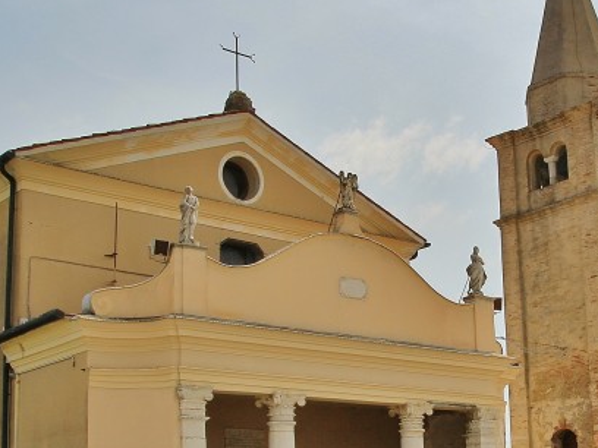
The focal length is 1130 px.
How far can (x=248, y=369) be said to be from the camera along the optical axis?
17726mm

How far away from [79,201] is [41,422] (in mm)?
4383

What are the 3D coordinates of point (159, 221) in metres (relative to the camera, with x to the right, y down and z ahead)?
(-2.54, -0.02, 21.42)

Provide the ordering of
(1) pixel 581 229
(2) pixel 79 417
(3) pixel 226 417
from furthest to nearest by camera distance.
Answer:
1. (1) pixel 581 229
2. (3) pixel 226 417
3. (2) pixel 79 417

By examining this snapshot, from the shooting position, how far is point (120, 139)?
68.9ft

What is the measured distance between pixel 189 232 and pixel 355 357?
3.50 meters

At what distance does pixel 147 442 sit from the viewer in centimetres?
1677

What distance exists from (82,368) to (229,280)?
2648 millimetres

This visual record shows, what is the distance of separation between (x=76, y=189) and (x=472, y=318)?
24.4 feet

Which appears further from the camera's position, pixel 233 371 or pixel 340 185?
pixel 340 185

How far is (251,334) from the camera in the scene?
17704 millimetres

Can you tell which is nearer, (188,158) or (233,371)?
(233,371)

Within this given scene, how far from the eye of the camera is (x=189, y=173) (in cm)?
2185

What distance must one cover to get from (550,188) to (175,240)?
19.1 meters

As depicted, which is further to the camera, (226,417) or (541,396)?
(541,396)

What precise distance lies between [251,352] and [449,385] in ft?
13.9

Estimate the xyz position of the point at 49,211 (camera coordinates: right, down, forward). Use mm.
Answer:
(-4225, -179, 20195)

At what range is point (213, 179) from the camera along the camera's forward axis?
72.6 ft

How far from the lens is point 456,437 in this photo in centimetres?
2231

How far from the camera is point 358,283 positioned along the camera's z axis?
19467 millimetres

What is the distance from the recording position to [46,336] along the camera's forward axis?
17.8 metres

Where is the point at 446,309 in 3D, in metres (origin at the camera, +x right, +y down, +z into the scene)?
(2.69, 1.57, 20.53)

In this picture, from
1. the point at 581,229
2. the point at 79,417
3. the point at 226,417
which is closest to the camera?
the point at 79,417
